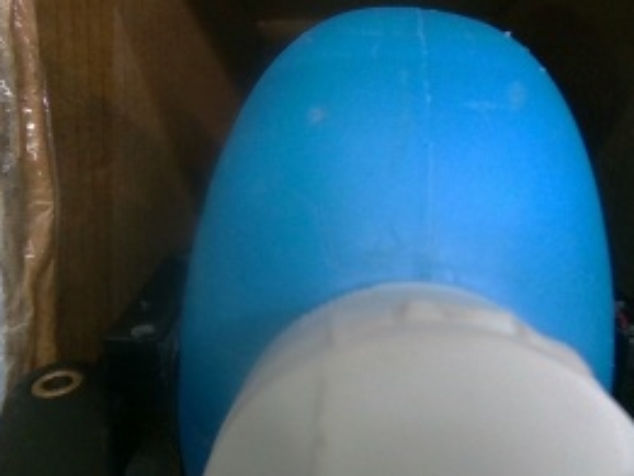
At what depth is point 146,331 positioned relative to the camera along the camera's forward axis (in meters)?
0.087

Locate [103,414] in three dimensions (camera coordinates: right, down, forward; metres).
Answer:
(-0.030, 0.025, 0.073)

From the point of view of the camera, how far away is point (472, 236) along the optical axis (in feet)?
0.264

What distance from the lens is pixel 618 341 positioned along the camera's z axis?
3.59 inches

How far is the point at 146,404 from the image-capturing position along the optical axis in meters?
0.086

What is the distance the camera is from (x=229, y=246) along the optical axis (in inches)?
3.36

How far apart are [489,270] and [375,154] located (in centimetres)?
2.5

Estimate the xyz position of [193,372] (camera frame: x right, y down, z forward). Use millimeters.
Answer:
(-20, 22, 86)

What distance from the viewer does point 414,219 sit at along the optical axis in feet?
0.262

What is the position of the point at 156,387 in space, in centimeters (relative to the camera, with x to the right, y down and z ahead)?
(-2.6, 2.4, 8.5)

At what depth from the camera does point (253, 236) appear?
0.084 m

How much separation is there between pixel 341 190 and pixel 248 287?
0.021m

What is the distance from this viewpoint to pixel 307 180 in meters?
0.082

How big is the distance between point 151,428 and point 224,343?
0.020 metres

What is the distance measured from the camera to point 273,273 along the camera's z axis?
0.081m
